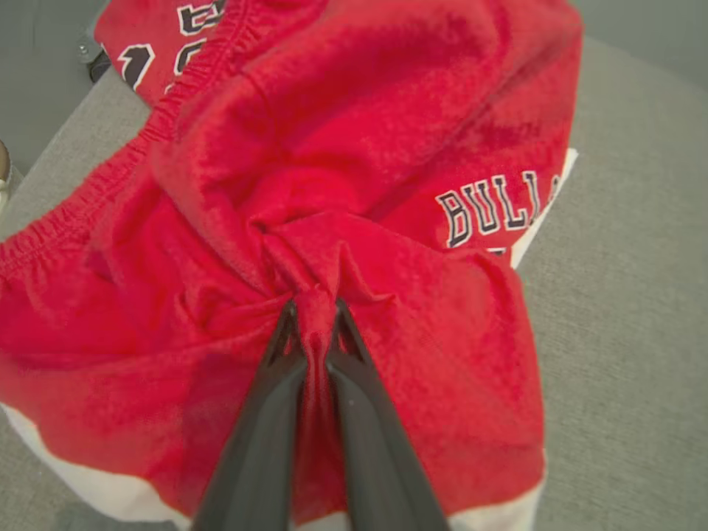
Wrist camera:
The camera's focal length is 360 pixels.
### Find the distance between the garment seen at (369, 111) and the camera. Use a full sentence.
The photo places the garment seen at (369, 111) at a depth of 13.2 cm.

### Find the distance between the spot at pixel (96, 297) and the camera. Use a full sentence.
The photo places the spot at pixel (96, 297) at a depth of 12.3 cm.

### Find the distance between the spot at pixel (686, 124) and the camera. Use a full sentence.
The photo places the spot at pixel (686, 124) at a depth of 25.5 cm.

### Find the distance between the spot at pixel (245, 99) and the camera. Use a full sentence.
The photo places the spot at pixel (245, 99) at a depth of 12.0 cm.

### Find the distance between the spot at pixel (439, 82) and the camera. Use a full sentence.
The photo places the spot at pixel (439, 82) at a depth of 13.2 cm.

